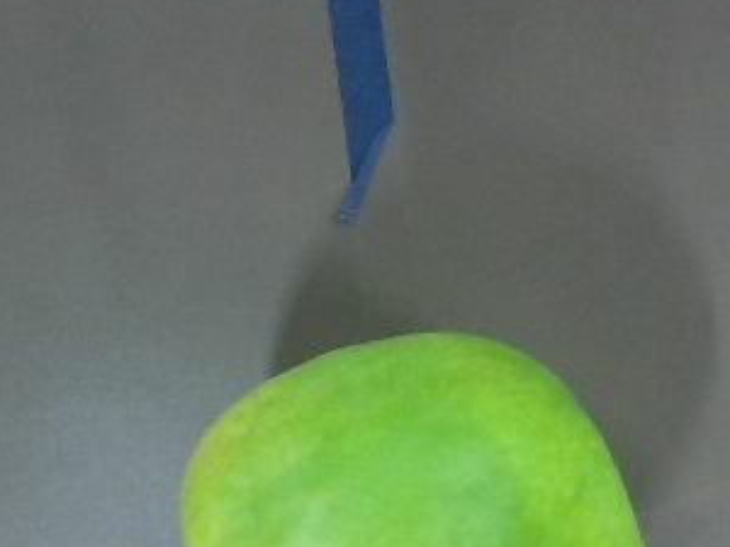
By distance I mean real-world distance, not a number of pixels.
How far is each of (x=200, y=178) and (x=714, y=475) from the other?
120 mm

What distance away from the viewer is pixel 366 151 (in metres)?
0.224

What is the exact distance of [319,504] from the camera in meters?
0.174

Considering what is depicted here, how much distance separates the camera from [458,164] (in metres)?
0.223

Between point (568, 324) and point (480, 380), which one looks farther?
point (568, 324)

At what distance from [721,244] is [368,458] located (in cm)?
8.9

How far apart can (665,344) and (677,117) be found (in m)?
0.045

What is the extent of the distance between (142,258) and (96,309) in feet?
0.049

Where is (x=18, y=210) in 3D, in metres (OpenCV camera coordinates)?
(-0.071, -0.013, 0.233)

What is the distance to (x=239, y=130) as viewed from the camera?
22.6cm

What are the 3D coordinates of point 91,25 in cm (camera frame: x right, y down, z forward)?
(-5.4, -4.9, 22.5)

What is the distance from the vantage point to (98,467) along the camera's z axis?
0.793 ft

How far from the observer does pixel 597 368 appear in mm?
227

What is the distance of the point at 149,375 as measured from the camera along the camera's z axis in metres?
0.237

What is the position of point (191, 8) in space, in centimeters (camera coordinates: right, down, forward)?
(-3.4, -5.1, 22.3)

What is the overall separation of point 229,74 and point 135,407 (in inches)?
2.84

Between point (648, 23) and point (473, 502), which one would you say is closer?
point (473, 502)

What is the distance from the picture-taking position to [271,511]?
0.176 m

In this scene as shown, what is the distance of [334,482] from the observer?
0.575 feet

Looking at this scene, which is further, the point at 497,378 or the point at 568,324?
the point at 568,324

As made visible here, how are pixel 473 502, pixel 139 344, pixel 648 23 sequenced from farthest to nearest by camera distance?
pixel 139 344, pixel 648 23, pixel 473 502

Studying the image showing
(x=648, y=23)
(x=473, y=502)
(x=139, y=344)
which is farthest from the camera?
(x=139, y=344)

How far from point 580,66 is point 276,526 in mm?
105
